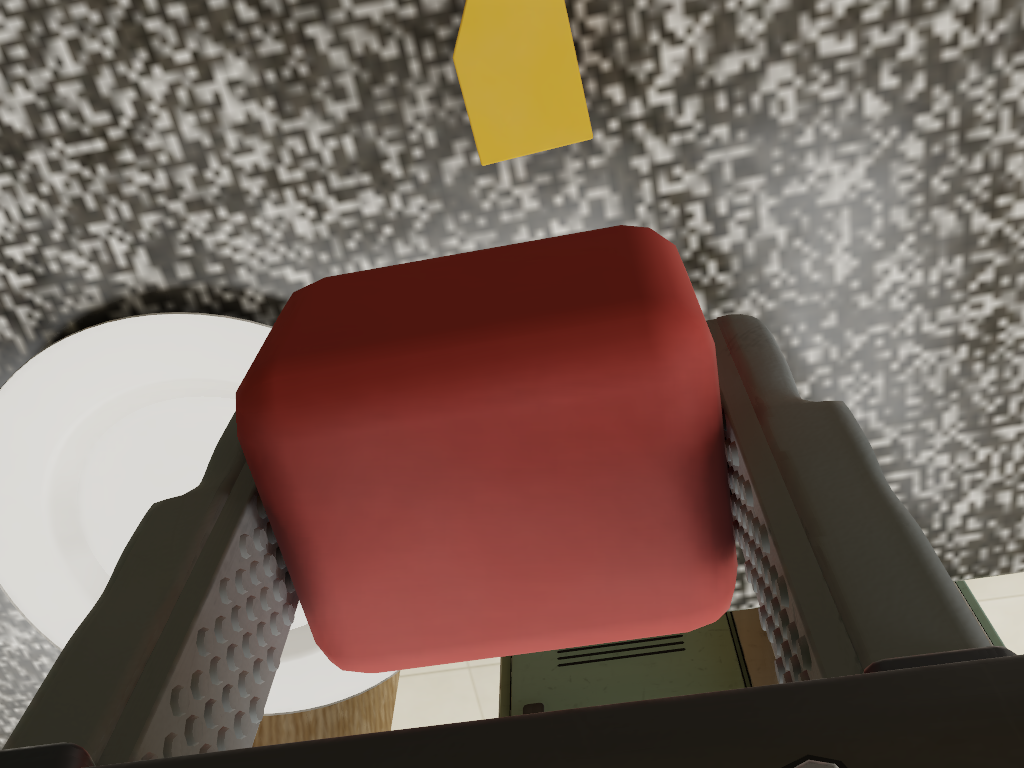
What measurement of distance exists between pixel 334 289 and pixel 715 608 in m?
0.067

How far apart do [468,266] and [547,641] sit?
0.052 m

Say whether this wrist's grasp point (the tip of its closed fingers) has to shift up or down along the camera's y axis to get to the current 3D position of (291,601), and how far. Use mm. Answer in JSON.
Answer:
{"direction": "down", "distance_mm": 26}

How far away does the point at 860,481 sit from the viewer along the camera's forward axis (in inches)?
4.02

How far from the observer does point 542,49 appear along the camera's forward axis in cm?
39.7

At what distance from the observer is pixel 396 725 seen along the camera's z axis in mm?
1955

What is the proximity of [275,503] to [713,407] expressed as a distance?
2.15 inches

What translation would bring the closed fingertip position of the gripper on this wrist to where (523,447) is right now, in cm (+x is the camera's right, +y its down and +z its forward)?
(0.2, 0.4, -3.9)

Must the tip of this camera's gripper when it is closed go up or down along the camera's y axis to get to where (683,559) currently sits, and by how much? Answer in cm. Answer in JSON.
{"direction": "down", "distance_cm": 1.8}

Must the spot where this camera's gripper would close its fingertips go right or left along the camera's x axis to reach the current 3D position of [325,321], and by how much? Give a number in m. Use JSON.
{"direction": "left", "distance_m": 0.023}

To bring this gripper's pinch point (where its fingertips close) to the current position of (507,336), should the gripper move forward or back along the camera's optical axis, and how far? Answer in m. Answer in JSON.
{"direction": "back", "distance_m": 0.041}

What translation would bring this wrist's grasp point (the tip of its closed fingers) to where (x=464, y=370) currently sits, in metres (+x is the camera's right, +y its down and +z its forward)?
(-0.005, -0.005, -0.042)

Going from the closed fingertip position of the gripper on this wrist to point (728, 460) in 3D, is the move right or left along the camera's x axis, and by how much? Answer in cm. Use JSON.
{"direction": "right", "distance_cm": 2.8}

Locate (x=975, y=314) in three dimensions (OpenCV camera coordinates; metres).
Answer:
(0.240, -0.036, 0.498)

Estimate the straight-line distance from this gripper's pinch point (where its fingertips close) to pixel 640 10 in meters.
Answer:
0.332

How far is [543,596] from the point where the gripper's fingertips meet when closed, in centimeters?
3.8

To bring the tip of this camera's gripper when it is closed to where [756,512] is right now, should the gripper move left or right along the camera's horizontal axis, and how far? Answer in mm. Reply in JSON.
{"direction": "right", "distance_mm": 28}

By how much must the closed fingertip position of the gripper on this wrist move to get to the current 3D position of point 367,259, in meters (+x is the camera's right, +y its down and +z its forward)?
(-0.072, -0.067, 0.336)

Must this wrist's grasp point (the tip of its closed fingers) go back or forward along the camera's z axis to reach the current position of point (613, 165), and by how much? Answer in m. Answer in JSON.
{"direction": "forward", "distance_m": 0.312}

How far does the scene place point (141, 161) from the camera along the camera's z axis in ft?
1.530
